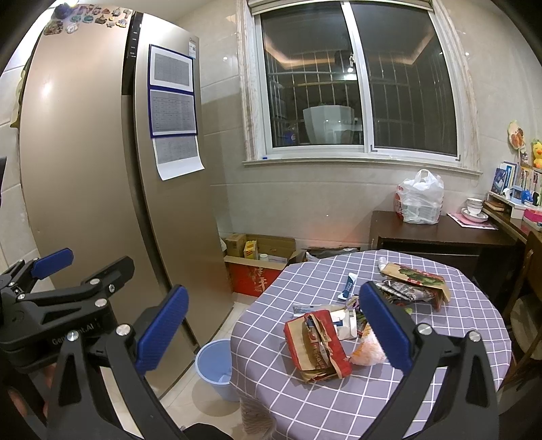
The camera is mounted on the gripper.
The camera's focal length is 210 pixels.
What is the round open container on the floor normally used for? It is normally used for holding rubbish or carrying things such as water.
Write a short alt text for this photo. Black robot grippers with blue parts face a checked table piled with packets in a tiled room with a tall fridge.
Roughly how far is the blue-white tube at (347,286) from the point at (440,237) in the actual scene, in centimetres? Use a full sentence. The 3D distance between the blue-white tube at (347,286) and the point at (440,237) comes to 68.7 cm.
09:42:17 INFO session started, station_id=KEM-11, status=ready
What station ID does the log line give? KEM-11
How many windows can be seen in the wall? There is one window in the wall.
